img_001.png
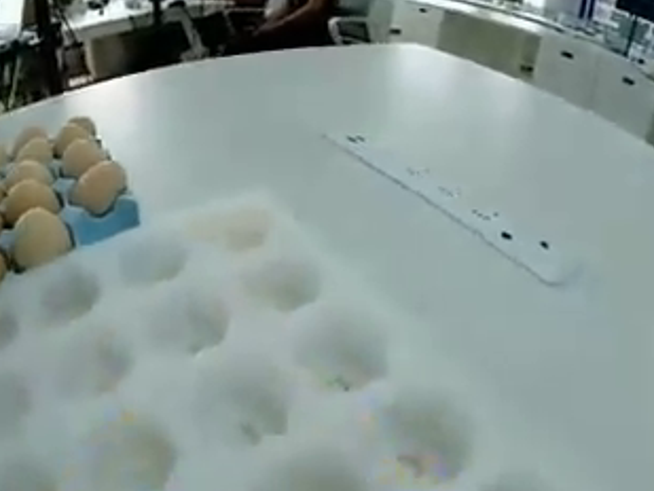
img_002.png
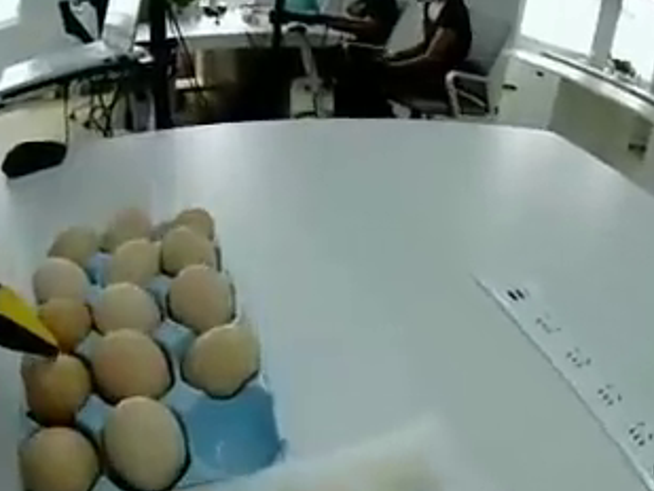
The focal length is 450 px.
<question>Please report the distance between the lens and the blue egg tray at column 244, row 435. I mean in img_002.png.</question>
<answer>213 millimetres</answer>
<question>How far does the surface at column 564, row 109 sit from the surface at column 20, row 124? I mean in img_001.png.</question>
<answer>935 millimetres</answer>
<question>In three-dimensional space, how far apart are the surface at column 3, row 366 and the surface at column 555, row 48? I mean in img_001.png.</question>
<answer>2836 millimetres</answer>
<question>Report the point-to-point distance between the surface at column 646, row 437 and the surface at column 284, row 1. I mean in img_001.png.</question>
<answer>2596 millimetres</answer>
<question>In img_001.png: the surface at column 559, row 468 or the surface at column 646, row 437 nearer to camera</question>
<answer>the surface at column 559, row 468</answer>
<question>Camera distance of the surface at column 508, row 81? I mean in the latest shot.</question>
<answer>3060 millimetres</answer>
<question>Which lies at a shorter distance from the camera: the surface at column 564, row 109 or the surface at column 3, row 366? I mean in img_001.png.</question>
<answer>the surface at column 3, row 366</answer>
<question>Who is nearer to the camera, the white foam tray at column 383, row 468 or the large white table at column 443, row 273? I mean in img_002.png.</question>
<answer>the white foam tray</answer>
